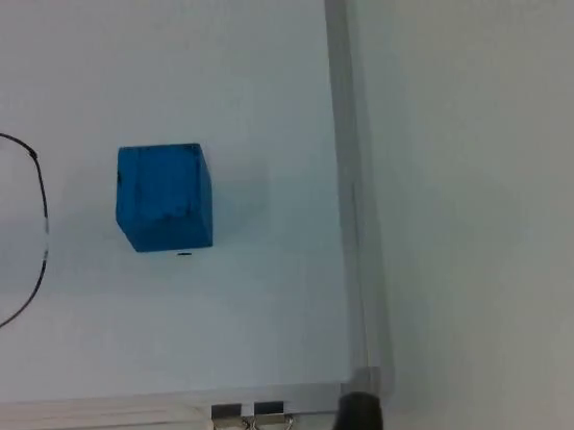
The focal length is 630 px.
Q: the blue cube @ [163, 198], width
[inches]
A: About 2.3in, judging by the image.
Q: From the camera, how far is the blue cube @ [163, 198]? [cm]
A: About 36.3cm from the camera.
